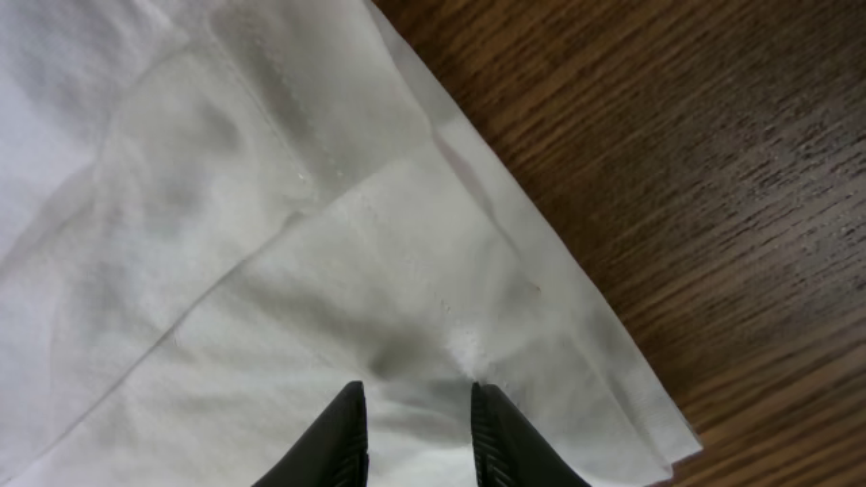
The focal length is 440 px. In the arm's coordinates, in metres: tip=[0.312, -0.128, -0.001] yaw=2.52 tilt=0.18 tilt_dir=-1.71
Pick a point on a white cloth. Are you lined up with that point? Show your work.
White cloth: at (278, 238)
Going straight down, the gripper lands at: (431, 380)
Gap right in the picture ≈ -0.034 m
Gap up in the picture ≈ 0.034 m
Picture right, in the arm's axes = (cos(yaw), sin(yaw)) = (cos(2.52), sin(2.52)) = (-0.813, 0.582)
Picture up, in the arm's axes = (-sin(yaw), cos(yaw)) = (-0.582, -0.813)
Move = gap right × picture right + gap up × picture up = -0.034 × (-0.813, 0.582) + 0.034 × (-0.582, -0.813) = (0.008, -0.047) m
New position = tip + move = (0.312, -0.128) + (0.008, -0.047) = (0.320, -0.175) m
Length of the move = √(0.008² + (-0.047)²) = 0.048 m
Lined up (within 0.02 m)? 0.048 ≥ 0.02, so no
